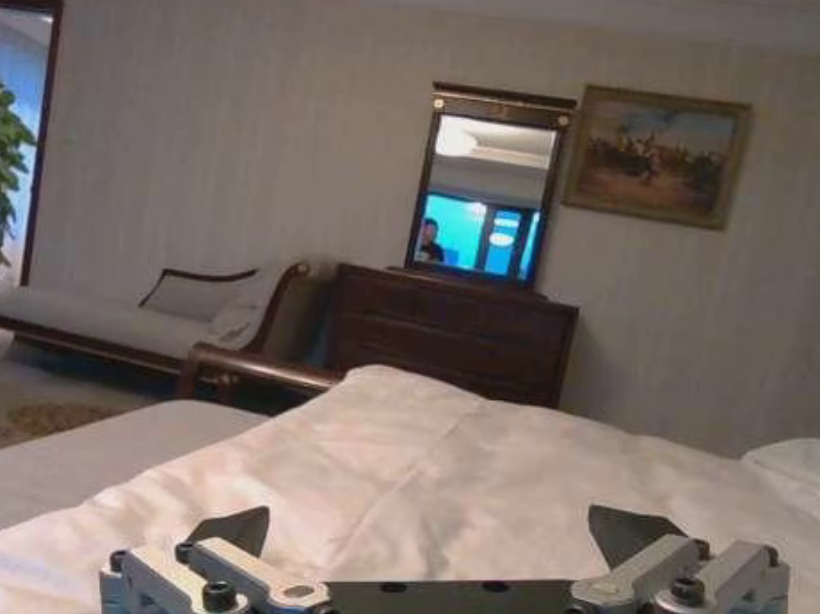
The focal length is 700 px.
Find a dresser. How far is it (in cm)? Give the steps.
Location: (498, 342)
Endpoints: (332, 313), (569, 355)
Size in the image = √((569 − 332)² + (355 − 313)²) = 241 px
True size ≈ 110.4 cm
Depth = focal length × true size / size in the image = 700 × 110.4 / 241 = 320.7 cm
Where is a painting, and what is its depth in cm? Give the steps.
Location: (657, 155)
Endpoints: (577, 142), (737, 167)
Size in the image = √((737 − 577)² + (167 − 142)²) = 162 px
True size ≈ 76.0 cm
Depth = focal length × true size / size in the image = 700 × 76.0 / 162 = 328.4 cm
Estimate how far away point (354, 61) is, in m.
3.653
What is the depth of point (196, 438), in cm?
153.8
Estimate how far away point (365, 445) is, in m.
1.070
